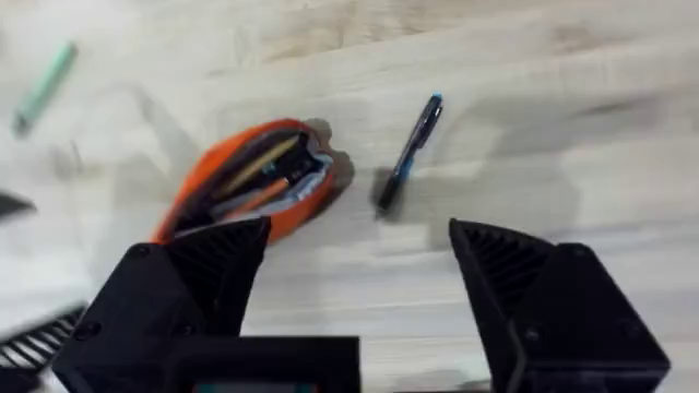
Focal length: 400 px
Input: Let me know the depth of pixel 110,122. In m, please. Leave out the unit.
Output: 0.491
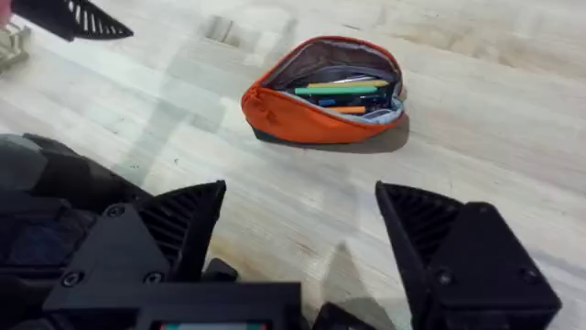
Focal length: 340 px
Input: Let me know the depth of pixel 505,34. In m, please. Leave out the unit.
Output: 0.461
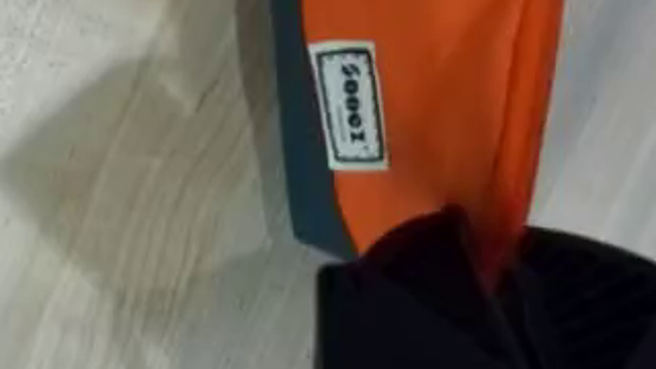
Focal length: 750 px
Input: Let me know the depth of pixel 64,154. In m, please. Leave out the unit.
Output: 0.241
